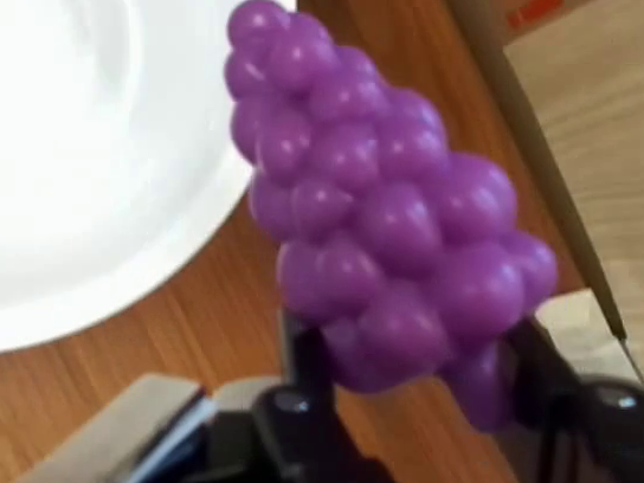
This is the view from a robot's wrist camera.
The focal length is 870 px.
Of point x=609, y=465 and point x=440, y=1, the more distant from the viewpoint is point x=440, y=1.
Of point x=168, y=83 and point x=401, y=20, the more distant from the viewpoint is point x=401, y=20.
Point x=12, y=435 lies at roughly 13 in from the camera.
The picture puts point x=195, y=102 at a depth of 11 in.
